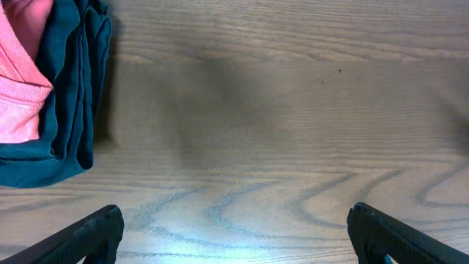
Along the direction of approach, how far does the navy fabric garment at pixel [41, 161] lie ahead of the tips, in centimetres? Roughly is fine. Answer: Approx. 11 cm.
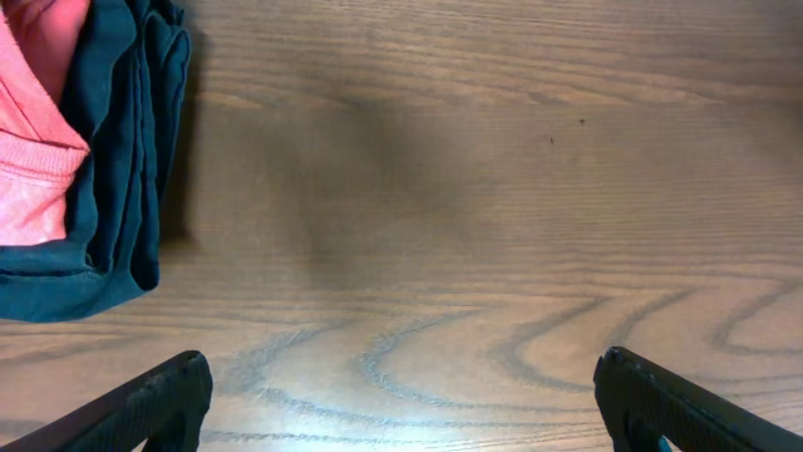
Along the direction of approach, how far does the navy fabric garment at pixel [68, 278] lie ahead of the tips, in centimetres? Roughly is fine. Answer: Approx. 11 cm.
